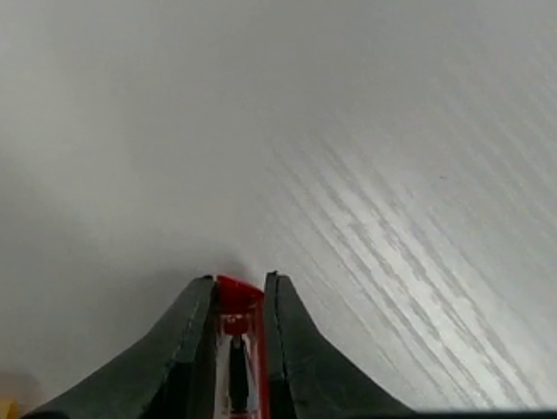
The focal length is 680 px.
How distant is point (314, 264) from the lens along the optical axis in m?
0.166

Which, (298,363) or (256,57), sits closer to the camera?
(298,363)

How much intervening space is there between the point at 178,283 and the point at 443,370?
7.0 centimetres

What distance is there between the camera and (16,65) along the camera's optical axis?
155mm

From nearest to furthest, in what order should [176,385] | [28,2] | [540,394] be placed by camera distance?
[176,385]
[28,2]
[540,394]

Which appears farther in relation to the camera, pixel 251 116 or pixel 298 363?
pixel 251 116

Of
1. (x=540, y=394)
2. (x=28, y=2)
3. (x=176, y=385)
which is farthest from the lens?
(x=540, y=394)

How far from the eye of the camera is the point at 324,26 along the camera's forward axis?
16.8 centimetres

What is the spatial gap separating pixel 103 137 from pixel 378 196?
0.226 ft

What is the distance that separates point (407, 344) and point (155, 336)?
8.3 cm

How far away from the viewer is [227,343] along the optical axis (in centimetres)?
14.4

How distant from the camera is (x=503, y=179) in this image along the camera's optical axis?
175 mm

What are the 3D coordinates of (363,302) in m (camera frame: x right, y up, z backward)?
(0.021, -0.023, -0.168)

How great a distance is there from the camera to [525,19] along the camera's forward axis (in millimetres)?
177

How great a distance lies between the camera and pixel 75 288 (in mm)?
156

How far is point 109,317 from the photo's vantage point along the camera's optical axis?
15.7cm

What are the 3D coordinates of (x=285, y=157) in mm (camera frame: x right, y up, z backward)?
(2, 13, -165)

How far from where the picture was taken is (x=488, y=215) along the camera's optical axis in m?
0.174

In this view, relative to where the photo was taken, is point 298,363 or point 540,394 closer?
point 298,363

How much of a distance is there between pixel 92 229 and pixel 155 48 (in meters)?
0.045

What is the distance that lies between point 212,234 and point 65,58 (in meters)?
0.054

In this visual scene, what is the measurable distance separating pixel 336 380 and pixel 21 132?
10.3cm

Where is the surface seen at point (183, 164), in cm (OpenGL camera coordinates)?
(-2.3, 1.1, -16.1)
